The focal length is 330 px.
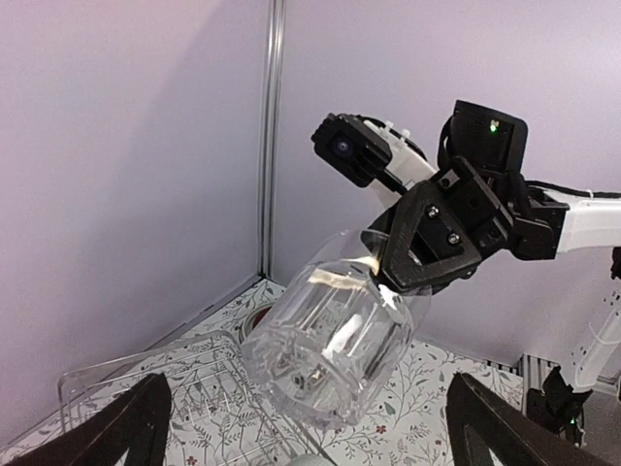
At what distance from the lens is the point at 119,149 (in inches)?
18.34

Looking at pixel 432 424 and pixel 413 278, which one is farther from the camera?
pixel 432 424

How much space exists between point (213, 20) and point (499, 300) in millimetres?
836

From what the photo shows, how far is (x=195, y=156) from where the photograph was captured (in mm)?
620

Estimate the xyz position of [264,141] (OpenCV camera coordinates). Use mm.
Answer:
(-106, -214, 790)

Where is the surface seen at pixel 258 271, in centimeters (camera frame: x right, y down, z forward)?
(-13.9, 12.2, 93.3)

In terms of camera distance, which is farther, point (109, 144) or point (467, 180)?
point (109, 144)

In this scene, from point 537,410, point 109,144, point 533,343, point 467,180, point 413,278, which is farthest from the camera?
point 533,343

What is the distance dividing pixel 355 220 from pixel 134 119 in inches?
20.30

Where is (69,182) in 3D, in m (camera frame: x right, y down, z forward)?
(-0.353, -0.069, 0.401)

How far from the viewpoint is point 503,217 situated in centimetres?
18.8

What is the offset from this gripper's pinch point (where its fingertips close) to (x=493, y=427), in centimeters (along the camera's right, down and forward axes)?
(4.7, -0.1, -2.9)

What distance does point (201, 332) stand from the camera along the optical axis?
672mm

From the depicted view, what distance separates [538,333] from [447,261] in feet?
2.223

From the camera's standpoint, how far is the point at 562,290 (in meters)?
0.561

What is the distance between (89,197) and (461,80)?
0.684 m

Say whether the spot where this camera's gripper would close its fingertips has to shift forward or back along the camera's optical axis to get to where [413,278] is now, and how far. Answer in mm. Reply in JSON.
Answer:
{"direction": "forward", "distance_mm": 58}

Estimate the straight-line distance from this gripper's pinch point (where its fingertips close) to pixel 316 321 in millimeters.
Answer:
37

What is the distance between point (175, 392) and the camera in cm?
51.8

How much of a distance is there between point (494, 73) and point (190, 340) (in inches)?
31.78

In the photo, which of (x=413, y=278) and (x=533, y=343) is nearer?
(x=413, y=278)

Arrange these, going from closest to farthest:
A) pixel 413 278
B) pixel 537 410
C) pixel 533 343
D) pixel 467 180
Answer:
pixel 413 278, pixel 467 180, pixel 537 410, pixel 533 343

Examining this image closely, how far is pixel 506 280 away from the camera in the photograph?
0.625 meters

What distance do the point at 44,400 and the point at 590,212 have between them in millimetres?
833

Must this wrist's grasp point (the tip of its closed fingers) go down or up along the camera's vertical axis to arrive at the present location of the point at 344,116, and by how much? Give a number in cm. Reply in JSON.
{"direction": "up", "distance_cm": 12.5}

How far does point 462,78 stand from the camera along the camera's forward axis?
542 millimetres

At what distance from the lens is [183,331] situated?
2.195ft
